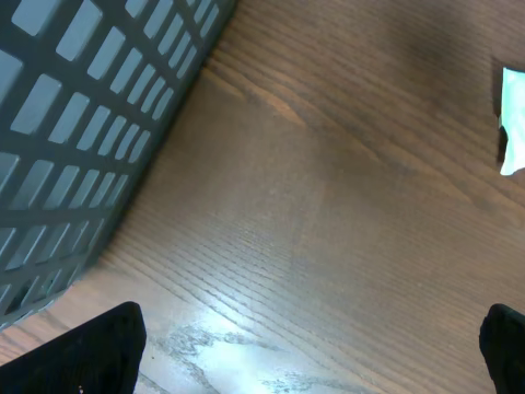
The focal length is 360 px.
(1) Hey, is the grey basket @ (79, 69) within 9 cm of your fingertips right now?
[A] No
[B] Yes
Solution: A
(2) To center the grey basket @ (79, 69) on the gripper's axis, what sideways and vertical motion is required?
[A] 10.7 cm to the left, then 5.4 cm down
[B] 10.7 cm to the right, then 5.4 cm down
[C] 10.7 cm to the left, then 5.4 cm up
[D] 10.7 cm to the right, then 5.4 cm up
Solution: C
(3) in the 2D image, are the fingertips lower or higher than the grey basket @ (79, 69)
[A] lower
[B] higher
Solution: A
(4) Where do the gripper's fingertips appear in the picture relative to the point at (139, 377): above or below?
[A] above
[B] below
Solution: A
